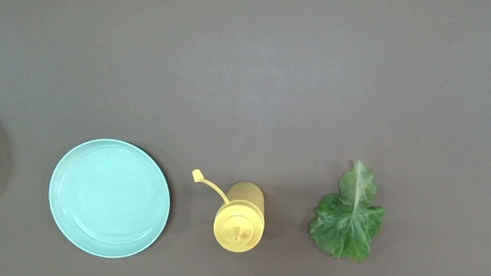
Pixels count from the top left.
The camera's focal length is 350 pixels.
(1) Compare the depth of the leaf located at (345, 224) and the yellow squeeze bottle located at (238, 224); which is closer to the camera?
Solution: yellow squeeze bottle
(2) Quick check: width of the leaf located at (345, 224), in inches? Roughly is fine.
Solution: 4
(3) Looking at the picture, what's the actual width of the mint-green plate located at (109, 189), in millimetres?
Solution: 198
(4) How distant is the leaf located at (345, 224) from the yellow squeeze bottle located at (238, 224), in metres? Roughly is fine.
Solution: 0.22
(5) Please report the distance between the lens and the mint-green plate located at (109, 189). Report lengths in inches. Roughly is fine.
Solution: 23
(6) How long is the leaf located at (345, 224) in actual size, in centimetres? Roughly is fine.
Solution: 15
